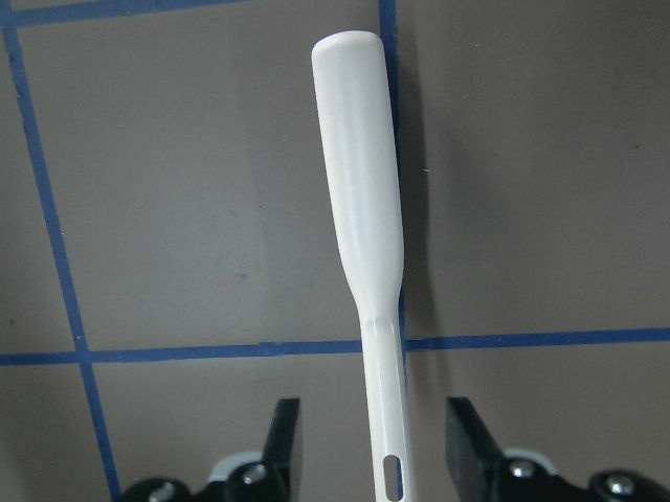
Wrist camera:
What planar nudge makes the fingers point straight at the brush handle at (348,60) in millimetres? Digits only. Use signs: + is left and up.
(7, 147)
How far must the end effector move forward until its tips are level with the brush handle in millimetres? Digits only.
98
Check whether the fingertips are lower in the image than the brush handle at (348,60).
yes
